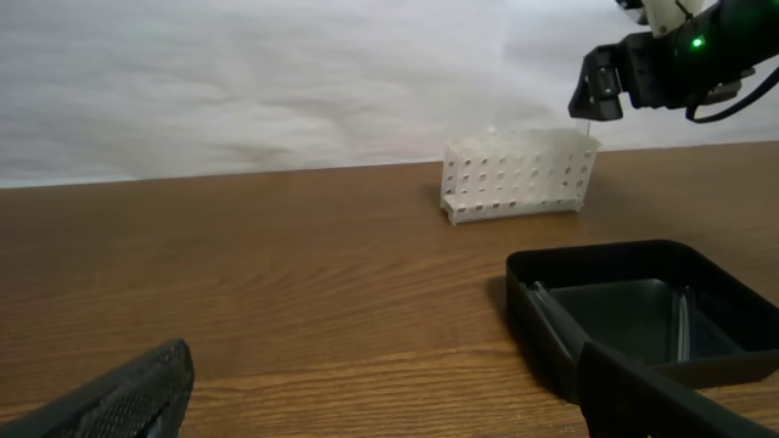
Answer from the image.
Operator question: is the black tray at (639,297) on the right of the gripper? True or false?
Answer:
True.
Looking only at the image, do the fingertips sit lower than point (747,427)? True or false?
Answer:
False.
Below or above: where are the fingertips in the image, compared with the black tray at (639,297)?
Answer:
In the image, the fingertips are below the black tray at (639,297).
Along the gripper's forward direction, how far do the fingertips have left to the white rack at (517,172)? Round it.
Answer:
Projected onto the approach axis, the distance from the fingertips to the white rack at (517,172) comes to 0.38 metres.
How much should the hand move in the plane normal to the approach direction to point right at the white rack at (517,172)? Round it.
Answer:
The in-plane displacement from the gripper axis to the white rack at (517,172) amounts to 0.14 metres right and 0.08 metres down.
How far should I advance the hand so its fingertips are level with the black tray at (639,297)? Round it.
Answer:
Looking down the gripper's axis, the fingertips are behind the black tray at (639,297) by 0.24 metres.
